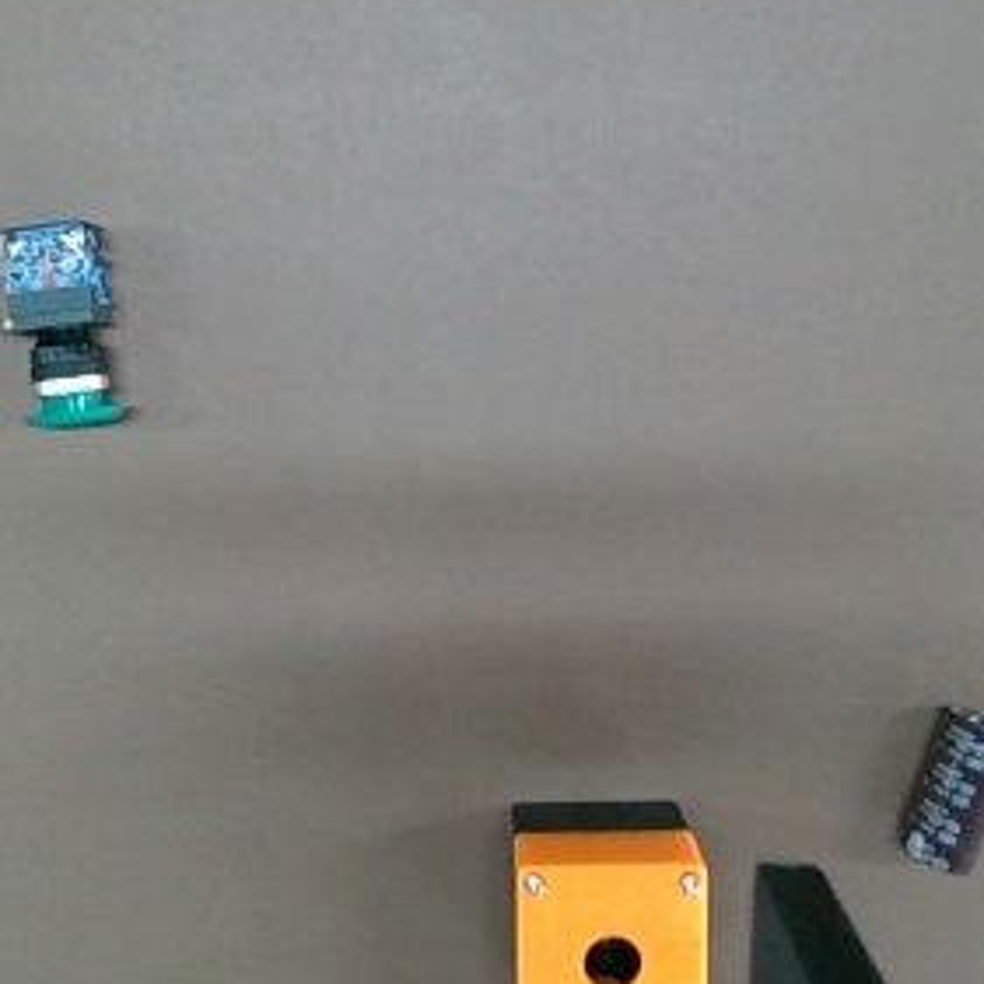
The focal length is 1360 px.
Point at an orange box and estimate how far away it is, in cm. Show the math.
Pixel: (607, 873)
Edges: (516, 931), (705, 931)
Size in pixels = 705 - 516 = 189 px
True size ~ 7.2 cm
Distance from the camera = focal length * true size / size in pixels = 1360 * 7.2 / 189 = 51.8 cm
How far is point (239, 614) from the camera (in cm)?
56.1
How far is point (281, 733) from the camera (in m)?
0.57
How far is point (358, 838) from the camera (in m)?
0.57
